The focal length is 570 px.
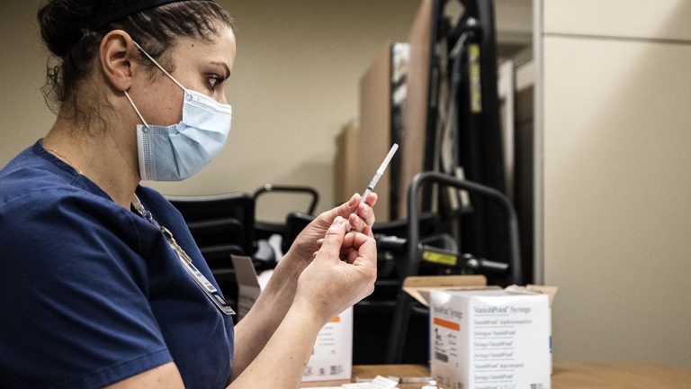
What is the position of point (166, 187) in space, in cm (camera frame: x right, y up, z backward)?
(-101, 4, -320)

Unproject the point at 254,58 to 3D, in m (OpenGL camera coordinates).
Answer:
(-0.60, 0.90, -3.76)

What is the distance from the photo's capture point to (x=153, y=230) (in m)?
0.72

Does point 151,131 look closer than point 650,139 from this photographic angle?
Yes

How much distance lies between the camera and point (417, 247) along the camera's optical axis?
1.46 metres

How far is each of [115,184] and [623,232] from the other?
1.33m

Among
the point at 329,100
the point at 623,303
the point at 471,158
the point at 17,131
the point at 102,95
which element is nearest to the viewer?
the point at 102,95

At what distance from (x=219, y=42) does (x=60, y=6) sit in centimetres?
23

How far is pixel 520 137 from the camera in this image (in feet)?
6.79

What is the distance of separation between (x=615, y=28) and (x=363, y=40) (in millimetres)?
2491

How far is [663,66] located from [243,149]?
2683mm

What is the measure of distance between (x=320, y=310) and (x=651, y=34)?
134cm

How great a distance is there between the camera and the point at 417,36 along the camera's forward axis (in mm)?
2488

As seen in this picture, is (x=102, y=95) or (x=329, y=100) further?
(x=329, y=100)

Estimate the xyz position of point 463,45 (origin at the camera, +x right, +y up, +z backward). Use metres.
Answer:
(0.44, 0.55, -2.11)

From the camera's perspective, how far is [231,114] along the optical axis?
978mm

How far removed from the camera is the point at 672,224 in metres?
1.58

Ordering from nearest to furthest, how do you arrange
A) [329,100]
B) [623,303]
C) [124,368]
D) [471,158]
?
1. [124,368]
2. [623,303]
3. [471,158]
4. [329,100]

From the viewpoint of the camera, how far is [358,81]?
3.90m

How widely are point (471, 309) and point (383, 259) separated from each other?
1.10m

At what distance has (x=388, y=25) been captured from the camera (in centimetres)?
396

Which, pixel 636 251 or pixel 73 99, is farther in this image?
pixel 636 251

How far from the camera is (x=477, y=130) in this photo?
80.7 inches
